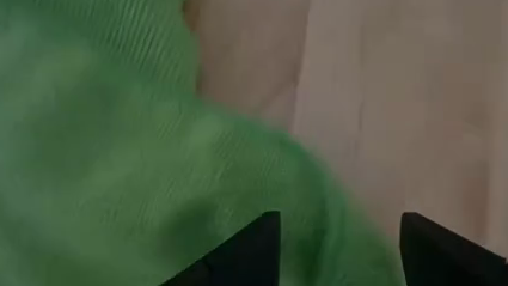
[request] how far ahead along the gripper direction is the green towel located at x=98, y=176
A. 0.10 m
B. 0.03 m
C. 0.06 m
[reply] B
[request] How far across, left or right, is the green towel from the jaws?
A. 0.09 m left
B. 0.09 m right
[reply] A
